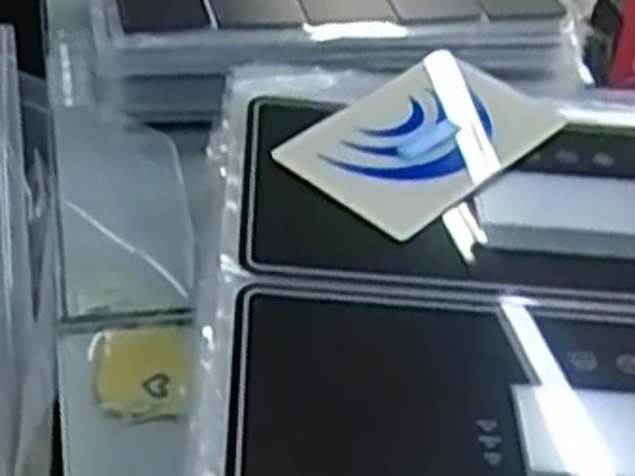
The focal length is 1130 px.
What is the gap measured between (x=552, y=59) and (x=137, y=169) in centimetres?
24.7

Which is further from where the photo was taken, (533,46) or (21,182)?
(533,46)

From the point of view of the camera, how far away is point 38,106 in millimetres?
596

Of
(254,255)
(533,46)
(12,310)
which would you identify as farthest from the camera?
(533,46)

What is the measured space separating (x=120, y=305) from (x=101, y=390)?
5.4 cm

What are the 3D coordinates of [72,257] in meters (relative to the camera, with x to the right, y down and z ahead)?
(-0.129, 0.011, 0.588)

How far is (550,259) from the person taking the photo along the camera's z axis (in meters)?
0.52

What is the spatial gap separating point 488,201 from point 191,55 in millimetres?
187

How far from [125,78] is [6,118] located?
0.225 feet

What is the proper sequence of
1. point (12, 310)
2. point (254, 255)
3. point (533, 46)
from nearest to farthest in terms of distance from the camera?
point (254, 255)
point (12, 310)
point (533, 46)

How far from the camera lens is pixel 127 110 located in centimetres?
62.7

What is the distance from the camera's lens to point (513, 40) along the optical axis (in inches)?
25.91

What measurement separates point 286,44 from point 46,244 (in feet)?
0.56

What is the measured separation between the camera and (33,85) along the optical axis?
58.6 cm

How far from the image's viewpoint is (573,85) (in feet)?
2.20

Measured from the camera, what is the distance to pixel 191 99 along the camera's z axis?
0.63m

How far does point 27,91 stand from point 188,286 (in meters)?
0.15

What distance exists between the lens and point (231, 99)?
0.56 m

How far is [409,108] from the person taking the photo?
0.57 metres

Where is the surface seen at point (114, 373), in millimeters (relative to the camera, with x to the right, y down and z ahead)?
(-93, 62, 512)

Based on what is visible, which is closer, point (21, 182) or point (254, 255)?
point (254, 255)

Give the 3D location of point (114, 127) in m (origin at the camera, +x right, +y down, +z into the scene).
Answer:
(-0.115, -0.063, 0.633)
